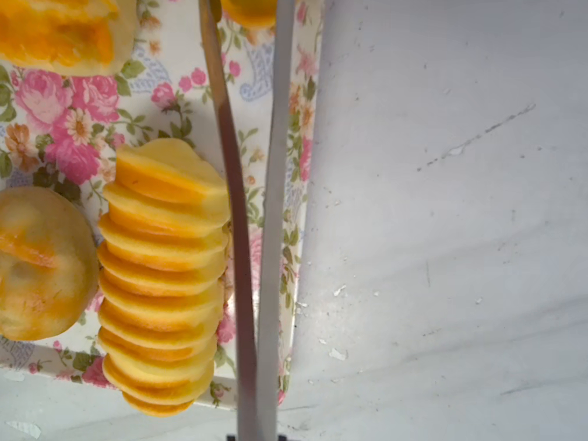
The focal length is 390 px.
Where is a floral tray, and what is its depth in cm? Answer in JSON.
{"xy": [17, 126], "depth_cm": 22.2}
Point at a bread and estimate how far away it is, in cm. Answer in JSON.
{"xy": [25, 264], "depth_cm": 20.1}
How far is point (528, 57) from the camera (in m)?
0.17
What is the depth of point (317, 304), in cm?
22.8
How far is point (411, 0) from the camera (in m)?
0.17
